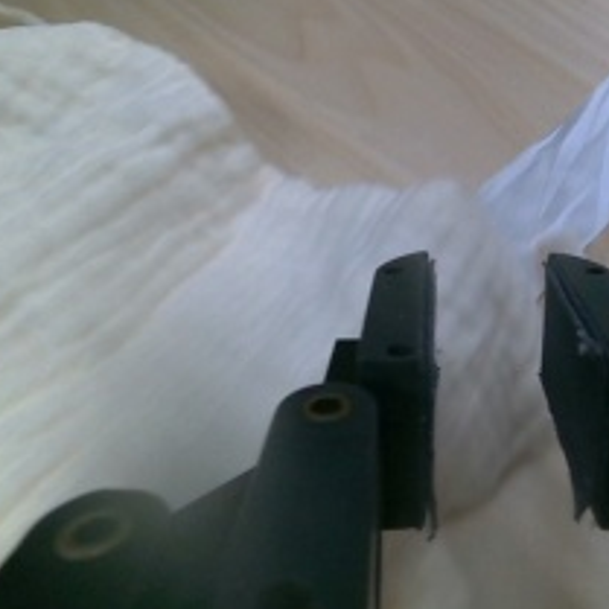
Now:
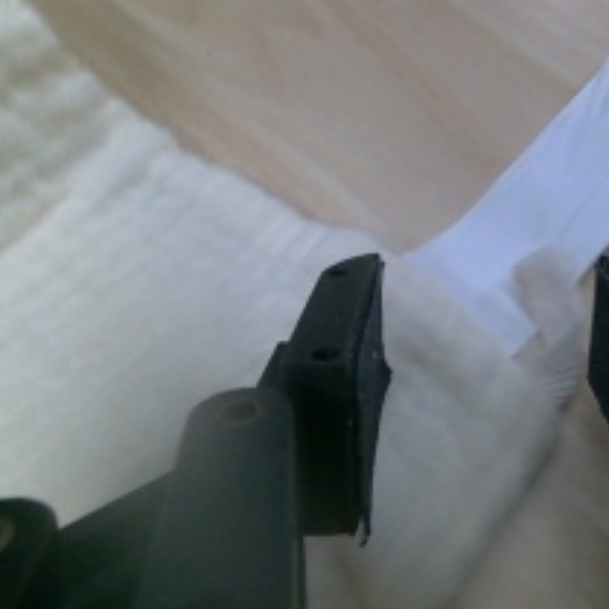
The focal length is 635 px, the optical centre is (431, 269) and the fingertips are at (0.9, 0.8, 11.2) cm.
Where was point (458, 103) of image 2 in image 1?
[520, 117]
